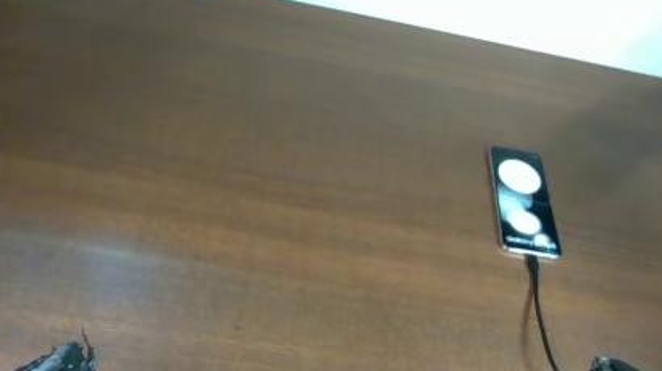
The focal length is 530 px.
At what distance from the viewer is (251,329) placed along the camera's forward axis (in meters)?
0.48

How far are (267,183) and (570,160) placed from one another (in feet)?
1.36

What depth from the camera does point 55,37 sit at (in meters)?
0.71

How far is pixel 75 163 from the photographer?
1.891 ft

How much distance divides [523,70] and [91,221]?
66.4 cm

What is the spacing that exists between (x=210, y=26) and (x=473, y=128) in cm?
40.7

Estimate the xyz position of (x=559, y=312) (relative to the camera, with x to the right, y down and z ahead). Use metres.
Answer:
(0.241, 0.134, 0.539)

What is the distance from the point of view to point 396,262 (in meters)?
0.55

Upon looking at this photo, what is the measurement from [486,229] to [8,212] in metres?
0.50

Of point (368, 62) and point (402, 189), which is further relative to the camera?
point (368, 62)

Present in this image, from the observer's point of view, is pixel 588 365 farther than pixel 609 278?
No

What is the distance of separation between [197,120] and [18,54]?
251mm

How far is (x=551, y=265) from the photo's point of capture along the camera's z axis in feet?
1.90

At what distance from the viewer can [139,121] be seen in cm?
63.1

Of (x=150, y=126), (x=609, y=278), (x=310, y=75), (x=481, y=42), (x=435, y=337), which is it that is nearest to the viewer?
(x=435, y=337)

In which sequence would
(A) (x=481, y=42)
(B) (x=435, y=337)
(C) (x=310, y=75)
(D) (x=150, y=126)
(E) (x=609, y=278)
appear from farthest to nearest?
(A) (x=481, y=42) > (C) (x=310, y=75) > (D) (x=150, y=126) > (E) (x=609, y=278) > (B) (x=435, y=337)

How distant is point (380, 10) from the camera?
85.4cm

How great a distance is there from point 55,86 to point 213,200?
26.2 cm

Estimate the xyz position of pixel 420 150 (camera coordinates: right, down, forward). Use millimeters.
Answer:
(116, -44, 672)

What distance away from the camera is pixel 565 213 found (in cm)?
63.6

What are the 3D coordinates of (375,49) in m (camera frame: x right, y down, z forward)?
(0.069, -0.209, 0.805)

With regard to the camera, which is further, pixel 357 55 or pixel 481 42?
pixel 481 42

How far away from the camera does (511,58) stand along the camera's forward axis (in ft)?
2.78
